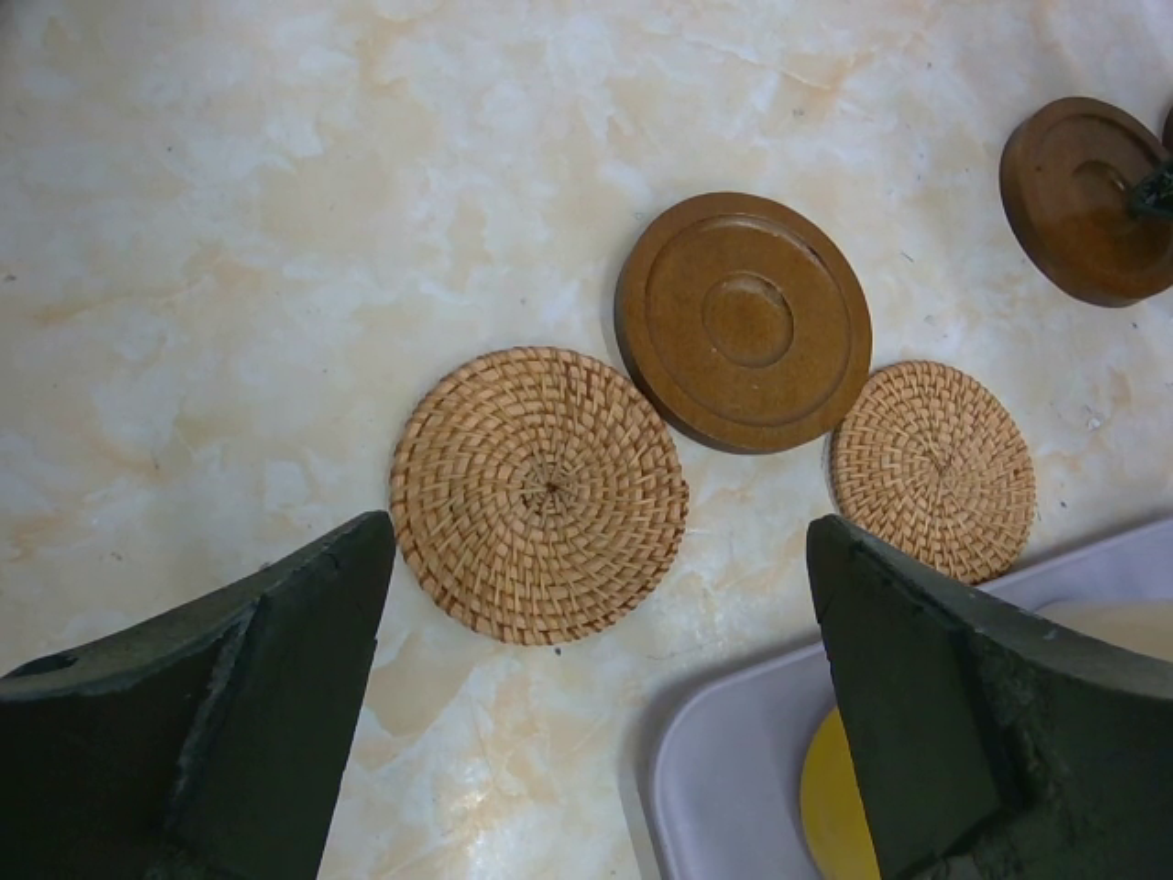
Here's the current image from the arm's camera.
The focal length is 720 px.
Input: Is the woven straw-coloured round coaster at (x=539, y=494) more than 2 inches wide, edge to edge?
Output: yes
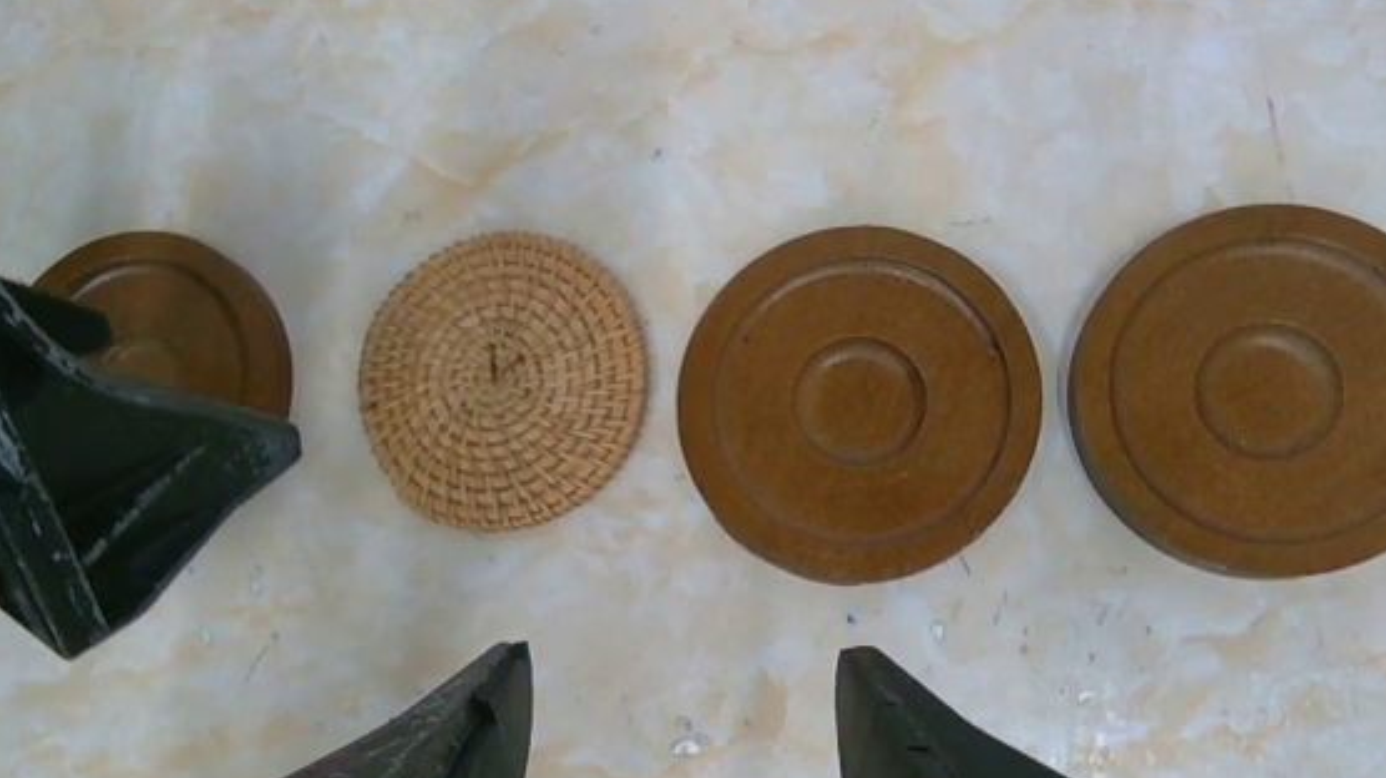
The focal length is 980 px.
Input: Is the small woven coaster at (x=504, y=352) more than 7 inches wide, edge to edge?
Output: no
